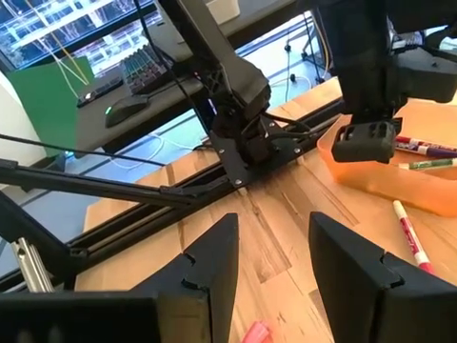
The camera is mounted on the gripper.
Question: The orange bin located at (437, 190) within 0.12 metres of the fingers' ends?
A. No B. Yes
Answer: A

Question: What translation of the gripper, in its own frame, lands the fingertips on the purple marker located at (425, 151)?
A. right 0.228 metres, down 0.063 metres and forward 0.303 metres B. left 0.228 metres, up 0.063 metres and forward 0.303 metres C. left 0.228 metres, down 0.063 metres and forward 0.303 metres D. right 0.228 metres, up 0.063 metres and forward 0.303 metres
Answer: A

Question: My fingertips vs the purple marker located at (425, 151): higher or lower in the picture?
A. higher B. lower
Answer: B

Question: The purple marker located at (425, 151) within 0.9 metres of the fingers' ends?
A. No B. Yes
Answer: B

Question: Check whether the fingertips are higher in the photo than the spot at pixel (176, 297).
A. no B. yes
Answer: B

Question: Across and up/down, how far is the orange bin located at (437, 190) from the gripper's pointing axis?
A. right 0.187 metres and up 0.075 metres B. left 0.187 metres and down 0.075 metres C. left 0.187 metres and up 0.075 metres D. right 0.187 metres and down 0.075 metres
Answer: D

